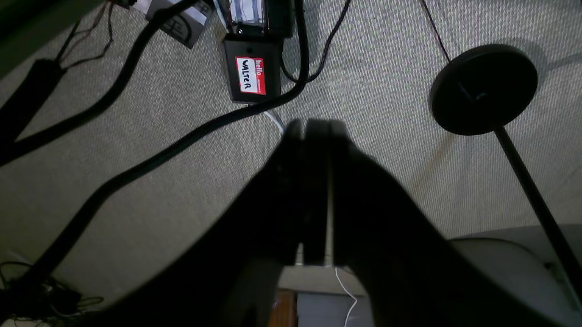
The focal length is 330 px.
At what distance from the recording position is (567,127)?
48.4 cm

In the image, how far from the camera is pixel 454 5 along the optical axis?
390 millimetres

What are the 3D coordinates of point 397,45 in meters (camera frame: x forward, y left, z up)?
(0.440, -0.144, 0.158)

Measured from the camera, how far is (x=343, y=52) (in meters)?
0.46

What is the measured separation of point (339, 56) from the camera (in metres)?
0.46

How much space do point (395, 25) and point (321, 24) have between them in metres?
0.10

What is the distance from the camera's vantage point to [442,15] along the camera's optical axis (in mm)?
400

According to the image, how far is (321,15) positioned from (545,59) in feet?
1.00

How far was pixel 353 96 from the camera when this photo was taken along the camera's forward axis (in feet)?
1.64

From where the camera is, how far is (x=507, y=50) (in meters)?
0.41

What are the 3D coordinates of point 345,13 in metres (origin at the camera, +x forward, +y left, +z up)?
(0.420, -0.070, 0.188)

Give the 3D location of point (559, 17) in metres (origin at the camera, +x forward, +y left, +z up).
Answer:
(0.382, -0.329, 0.179)

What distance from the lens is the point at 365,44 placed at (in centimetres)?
44.6

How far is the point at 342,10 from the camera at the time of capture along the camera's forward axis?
0.42 metres
